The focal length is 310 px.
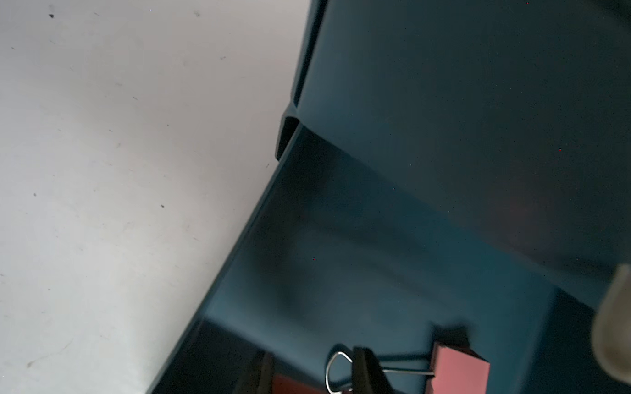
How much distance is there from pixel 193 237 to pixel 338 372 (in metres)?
0.102

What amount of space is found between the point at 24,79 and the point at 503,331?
0.291 metres

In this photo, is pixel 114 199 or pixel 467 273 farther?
pixel 467 273

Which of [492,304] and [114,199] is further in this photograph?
[492,304]

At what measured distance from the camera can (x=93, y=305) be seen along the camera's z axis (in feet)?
0.494

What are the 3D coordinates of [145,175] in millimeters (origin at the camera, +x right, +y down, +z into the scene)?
(-89, -11, 161)

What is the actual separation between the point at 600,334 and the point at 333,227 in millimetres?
116

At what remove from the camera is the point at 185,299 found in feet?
0.521

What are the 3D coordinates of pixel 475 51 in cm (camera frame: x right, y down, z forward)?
(2.2, -1.9, 4.3)

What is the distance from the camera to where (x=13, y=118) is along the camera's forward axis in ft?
0.497

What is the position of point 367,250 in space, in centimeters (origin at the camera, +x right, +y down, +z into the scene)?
(2.9, 2.8, 17.5)

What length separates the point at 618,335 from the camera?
7.0cm

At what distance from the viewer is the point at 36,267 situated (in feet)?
0.484

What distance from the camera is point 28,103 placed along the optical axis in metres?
0.153

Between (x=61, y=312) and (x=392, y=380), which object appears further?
(x=392, y=380)

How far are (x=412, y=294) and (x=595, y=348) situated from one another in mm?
110

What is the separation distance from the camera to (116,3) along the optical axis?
0.167m

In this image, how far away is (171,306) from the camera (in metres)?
0.157

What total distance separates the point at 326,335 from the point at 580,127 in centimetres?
15.0

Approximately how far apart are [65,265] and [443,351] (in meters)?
0.195

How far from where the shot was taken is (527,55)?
1.56 inches
